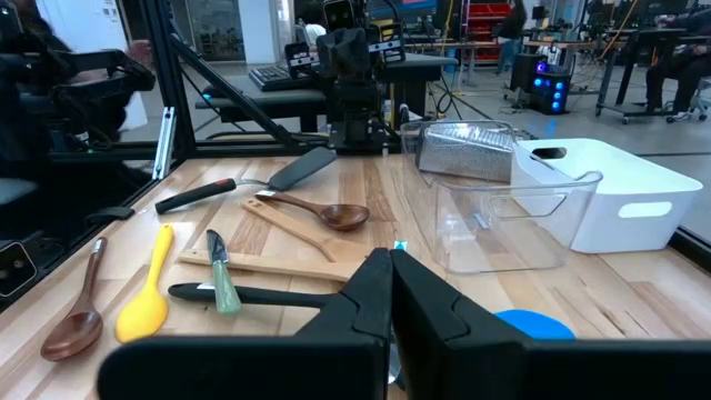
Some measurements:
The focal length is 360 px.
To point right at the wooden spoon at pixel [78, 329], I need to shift 25 cm to the left and 16 cm down.
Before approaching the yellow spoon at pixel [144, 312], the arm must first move 21 cm to the left and 16 cm down.
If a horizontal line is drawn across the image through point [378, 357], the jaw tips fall above it.
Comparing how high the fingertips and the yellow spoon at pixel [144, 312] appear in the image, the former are higher.
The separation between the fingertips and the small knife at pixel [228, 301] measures 24 cm.
